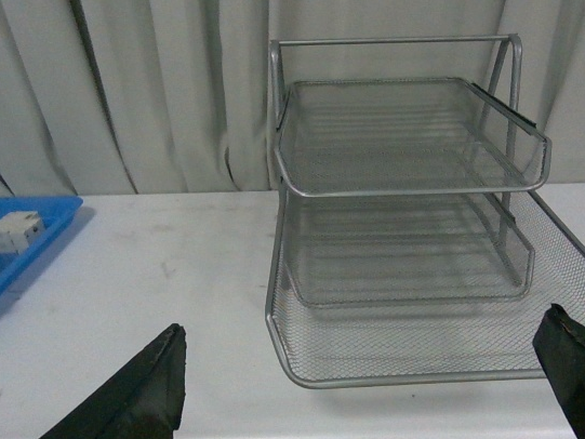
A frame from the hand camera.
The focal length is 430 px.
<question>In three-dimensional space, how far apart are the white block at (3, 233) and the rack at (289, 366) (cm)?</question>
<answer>51.5 cm</answer>
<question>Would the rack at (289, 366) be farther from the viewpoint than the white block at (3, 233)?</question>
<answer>no</answer>
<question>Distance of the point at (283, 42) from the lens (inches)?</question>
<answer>23.5 in</answer>
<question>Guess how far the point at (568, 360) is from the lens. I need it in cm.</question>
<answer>8.4 cm</answer>
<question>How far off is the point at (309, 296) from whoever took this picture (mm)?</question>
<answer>507 mm</answer>
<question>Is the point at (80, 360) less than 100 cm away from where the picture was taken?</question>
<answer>yes</answer>
